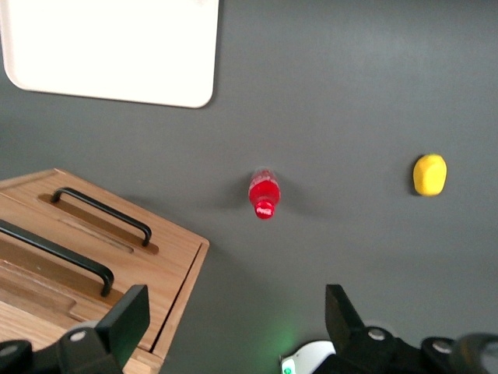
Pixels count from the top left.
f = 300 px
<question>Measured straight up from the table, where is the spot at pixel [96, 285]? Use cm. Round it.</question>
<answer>26 centimeters</answer>
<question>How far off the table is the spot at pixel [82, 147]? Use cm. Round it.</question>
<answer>0 centimeters</answer>
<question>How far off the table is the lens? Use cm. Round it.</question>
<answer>58 centimeters</answer>
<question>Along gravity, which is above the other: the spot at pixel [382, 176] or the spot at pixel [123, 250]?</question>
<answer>the spot at pixel [123, 250]</answer>
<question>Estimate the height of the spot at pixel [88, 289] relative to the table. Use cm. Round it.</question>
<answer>27 centimeters</answer>
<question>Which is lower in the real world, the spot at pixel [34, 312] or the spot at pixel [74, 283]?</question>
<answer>the spot at pixel [74, 283]</answer>
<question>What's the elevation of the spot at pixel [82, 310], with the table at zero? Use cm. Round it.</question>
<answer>30 centimeters</answer>
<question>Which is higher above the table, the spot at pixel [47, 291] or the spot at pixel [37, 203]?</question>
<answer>the spot at pixel [47, 291]</answer>
